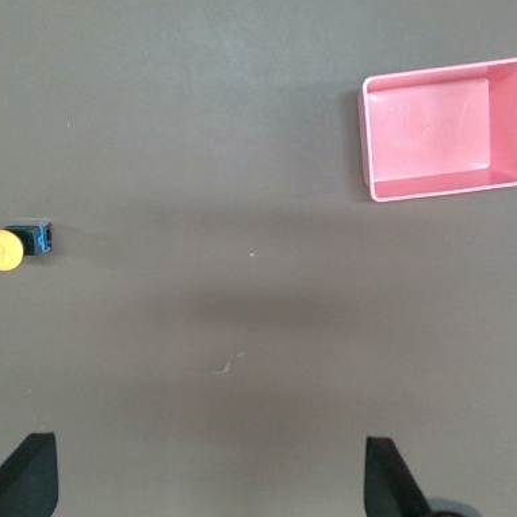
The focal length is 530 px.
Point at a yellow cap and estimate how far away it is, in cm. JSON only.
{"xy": [2, 251], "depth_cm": 48.4}
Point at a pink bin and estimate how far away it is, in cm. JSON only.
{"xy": [444, 129], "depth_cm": 52.0}
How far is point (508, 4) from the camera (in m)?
0.494
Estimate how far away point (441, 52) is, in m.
0.505
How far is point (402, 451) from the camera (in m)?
0.611
